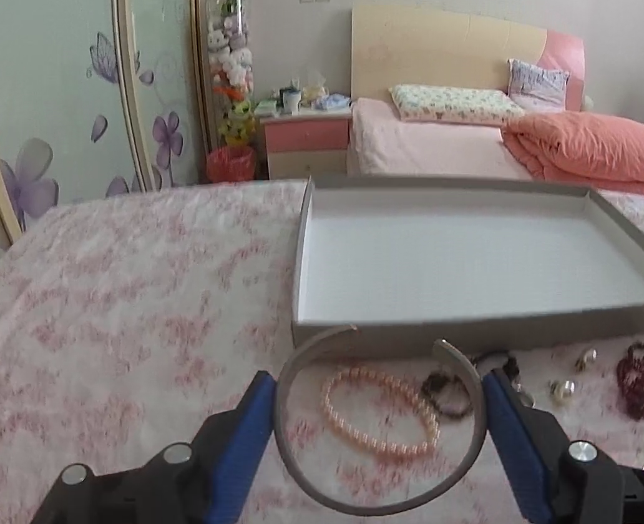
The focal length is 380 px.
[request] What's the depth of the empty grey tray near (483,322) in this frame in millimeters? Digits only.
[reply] 204
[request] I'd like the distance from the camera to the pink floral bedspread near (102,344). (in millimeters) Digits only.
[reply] 251
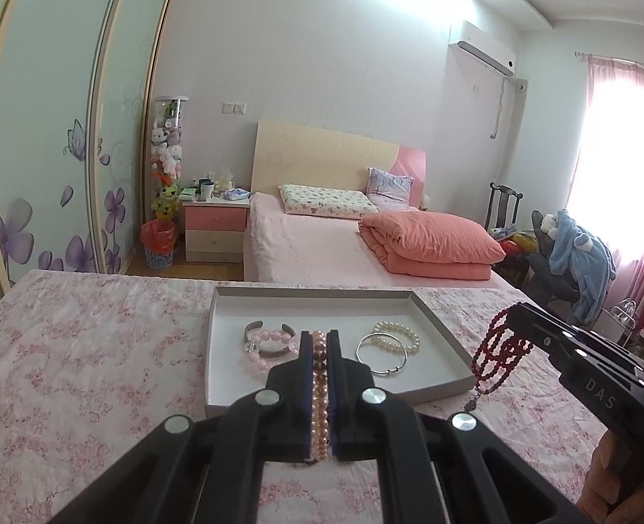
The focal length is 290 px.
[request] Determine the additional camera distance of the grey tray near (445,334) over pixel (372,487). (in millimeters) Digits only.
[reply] 198
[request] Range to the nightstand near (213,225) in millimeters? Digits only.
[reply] 1911
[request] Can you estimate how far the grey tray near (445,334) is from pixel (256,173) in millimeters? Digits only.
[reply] 1988
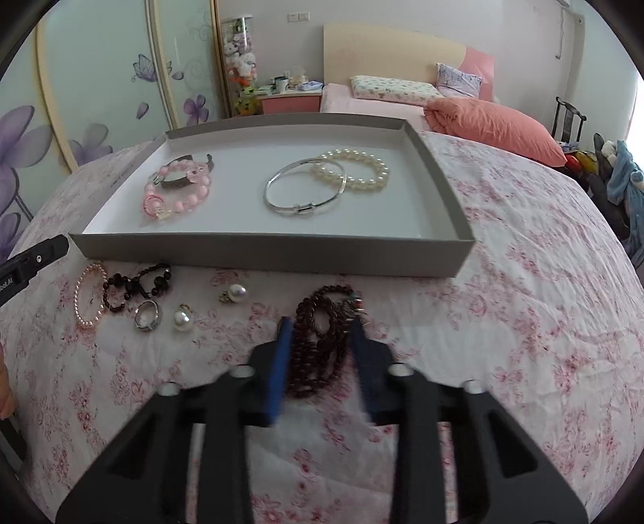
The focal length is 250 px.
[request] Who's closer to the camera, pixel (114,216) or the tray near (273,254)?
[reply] tray near (273,254)
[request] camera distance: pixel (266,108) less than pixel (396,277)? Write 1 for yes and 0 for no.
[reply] 0
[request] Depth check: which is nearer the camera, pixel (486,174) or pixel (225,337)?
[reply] pixel (225,337)
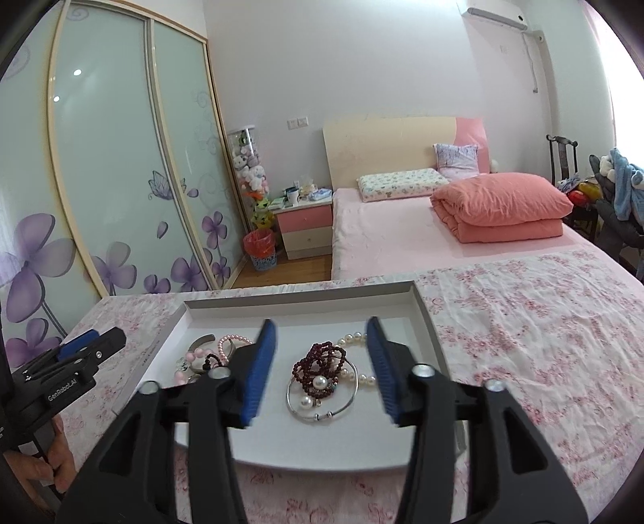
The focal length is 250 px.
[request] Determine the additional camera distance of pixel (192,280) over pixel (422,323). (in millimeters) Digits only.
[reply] 1217
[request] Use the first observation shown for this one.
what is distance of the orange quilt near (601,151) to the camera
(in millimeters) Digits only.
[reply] 981
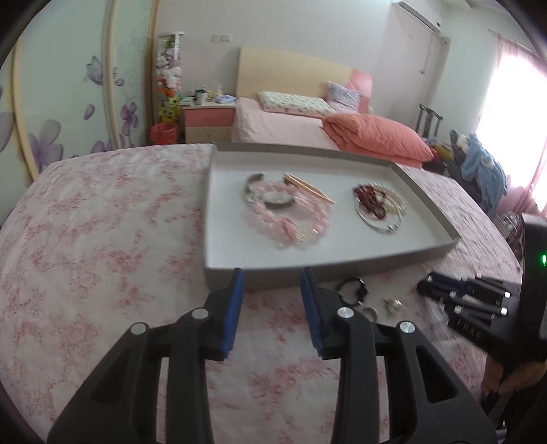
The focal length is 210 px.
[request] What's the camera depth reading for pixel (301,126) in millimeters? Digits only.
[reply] 1400
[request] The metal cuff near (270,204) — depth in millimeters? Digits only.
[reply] 232
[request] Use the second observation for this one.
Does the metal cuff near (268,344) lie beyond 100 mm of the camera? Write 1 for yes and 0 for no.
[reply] 1
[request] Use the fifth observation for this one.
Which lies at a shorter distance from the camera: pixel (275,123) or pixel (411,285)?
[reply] pixel (411,285)
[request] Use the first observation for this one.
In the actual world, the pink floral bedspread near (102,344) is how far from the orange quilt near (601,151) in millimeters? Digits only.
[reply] 1371
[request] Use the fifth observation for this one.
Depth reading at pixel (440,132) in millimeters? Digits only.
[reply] 1937
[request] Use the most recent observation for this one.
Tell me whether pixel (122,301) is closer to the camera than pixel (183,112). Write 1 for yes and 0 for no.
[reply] 1
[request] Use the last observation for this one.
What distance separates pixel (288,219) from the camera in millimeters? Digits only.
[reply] 211
